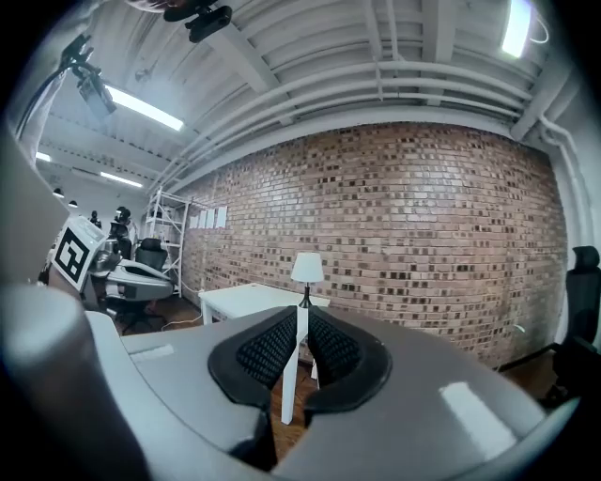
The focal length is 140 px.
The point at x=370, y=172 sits one hundred seven centimetres from the camera.
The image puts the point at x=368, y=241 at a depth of one hundred three centimetres.
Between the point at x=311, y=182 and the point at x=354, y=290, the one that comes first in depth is the point at x=354, y=290.
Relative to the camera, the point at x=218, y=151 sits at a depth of two hundred two centimetres.
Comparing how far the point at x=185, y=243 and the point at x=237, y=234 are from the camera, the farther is the point at x=185, y=243.
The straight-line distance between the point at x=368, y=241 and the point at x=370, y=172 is fifty-nine centimetres.
